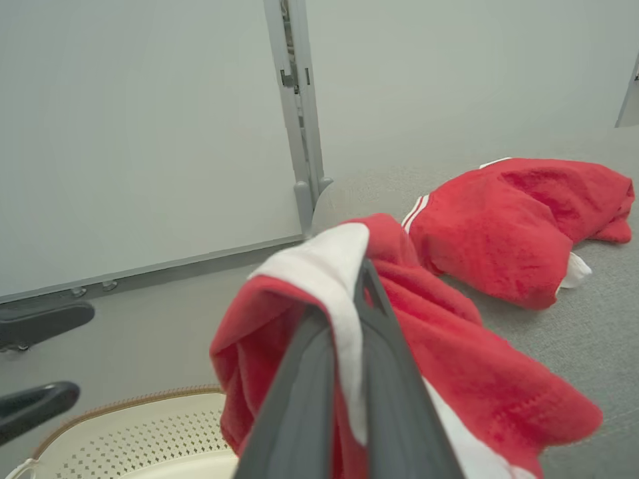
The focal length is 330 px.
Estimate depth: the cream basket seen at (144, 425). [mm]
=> 486 millimeters
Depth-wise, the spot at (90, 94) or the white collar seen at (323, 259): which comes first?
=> the white collar seen at (323, 259)
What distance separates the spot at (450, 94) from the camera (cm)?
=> 80.9 centimeters
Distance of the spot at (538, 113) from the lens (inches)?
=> 34.4 inches
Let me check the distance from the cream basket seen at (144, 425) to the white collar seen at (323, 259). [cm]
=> 54.5 centimeters
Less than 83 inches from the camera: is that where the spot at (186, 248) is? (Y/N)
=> Y
